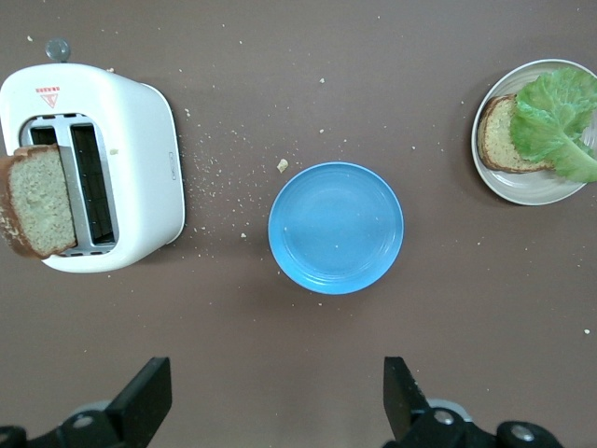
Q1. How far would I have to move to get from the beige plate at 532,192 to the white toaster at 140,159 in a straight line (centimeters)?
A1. 53.4 centimeters

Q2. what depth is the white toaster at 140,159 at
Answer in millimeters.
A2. 395 millimeters

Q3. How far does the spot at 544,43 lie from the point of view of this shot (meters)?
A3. 0.500 meters

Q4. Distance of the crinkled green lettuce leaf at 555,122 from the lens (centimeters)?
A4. 47.1 centimeters

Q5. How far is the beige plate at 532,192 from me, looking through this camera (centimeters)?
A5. 52.8 centimeters

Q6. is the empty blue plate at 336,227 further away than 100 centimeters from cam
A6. No

